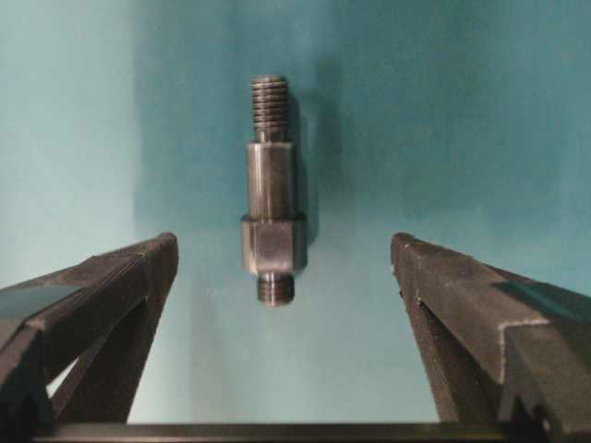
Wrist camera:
Of the two, the spot at (126, 346) and the spot at (242, 67), which is closest to the camera? -> Should be the spot at (126, 346).
From where this photo was taken, how far away is the spot at (453, 125)? -> Around 17.1 centimeters.
Where along the depth axis is the dark stepped metal shaft at (272, 197), counting from the camera? -> Somewhere near 16.1 centimeters.
What's the distance from my viewpoint to the spot at (149, 61)? -> That's 16.3 centimeters.
